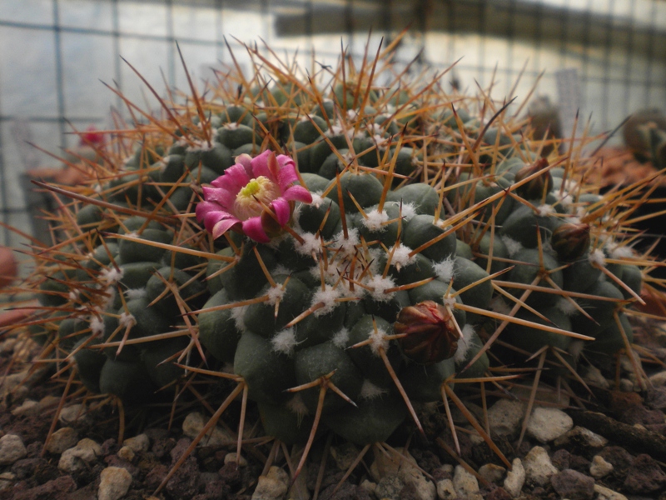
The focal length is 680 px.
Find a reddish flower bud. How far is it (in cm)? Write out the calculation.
Position in the image: (427, 332)
Edge pixels: (403, 307), (449, 357)
Apparent size = √((449 − 403)² + (357 − 307)²) = 68 px
Physical size ≈ 1.2 cm
Distance = focal length × physical size ÷ apparent size = 680 × 1.2 ÷ 68 = 12.0 cm
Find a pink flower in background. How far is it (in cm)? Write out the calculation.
Position in the image: (253, 197)
Edge pixels: (200, 221), (297, 177)
Apparent size = √((297 − 200)² + (221 − 177)²) = 107 px
Physical size ≈ 2.1 cm
Distance = focal length × physical size ÷ apparent size = 680 × 2.1 ÷ 107 = 13.3 cm
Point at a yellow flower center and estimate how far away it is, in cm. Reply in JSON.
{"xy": [255, 197], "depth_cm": 12.7}
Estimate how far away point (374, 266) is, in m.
0.132
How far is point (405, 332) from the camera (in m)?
0.123
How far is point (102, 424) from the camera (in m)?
0.160
